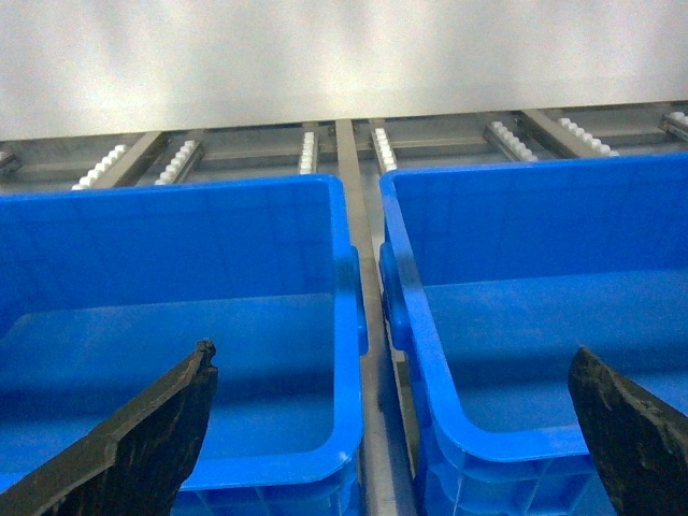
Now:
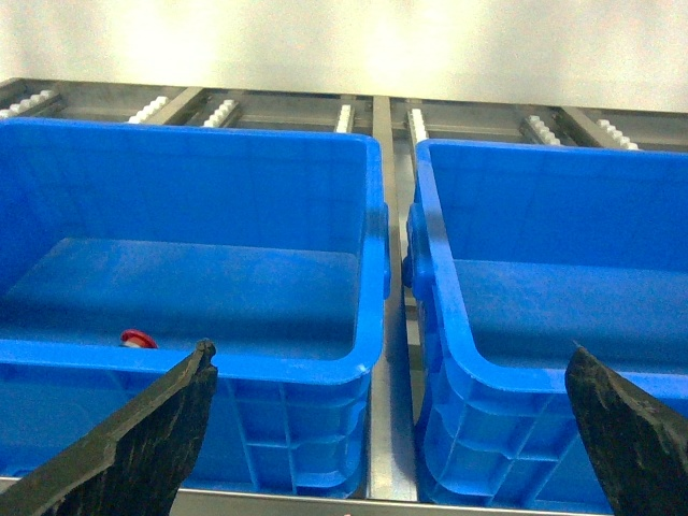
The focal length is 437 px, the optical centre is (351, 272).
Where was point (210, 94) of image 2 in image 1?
[169, 136]
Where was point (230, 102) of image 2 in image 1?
[191, 143]
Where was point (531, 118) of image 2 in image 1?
[494, 125]
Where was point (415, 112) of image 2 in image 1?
[379, 132]
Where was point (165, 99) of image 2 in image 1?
[123, 147]
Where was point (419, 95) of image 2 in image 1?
[381, 113]
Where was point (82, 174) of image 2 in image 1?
[34, 247]
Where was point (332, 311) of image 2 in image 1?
[315, 358]
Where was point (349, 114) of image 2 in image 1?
[313, 142]
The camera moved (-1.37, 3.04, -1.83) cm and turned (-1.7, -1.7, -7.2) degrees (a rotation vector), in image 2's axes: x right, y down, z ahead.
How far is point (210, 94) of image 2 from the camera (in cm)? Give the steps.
In image 1: (169, 136)
Lens distortion: small
With the camera's turn undone = (169, 136) rotated by (1.7, 1.7, 7.2) degrees = (201, 102)
Disparity in x = 201 - 210 = -9 px, too small to triangulate
Depth ≈ 102.8 cm
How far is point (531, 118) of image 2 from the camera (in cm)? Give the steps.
In image 1: (494, 125)
Lens distortion: small
With the camera's turn undone = (494, 125) rotated by (1.7, 1.7, 7.2) degrees = (529, 129)
Disparity in y = 129 - 118 = 11 px
Pixels from centre = 129 - 272 = -143 px
Depth = (focal length · move down - pixels from centre · move ahead) / disparity = (437 · 3.04 - (-143) · (-1.83)) / 11 = (1328.48 - 261.69) / 11 = 1066.79 / 11 = 97.0 cm
